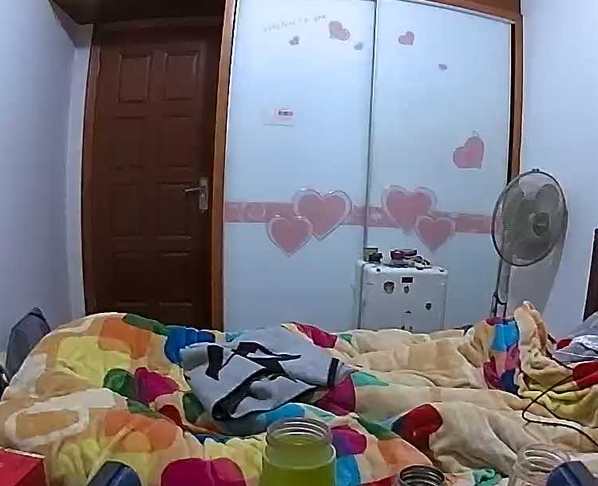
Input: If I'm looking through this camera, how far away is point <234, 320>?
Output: 96.7 in
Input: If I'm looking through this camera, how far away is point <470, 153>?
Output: 96.8 in
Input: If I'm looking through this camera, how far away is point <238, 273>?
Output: 96.1 in
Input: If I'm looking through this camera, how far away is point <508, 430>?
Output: 31.3 in
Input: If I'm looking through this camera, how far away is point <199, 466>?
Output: 26.1 in
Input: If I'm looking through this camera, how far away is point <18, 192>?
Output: 85.6 in
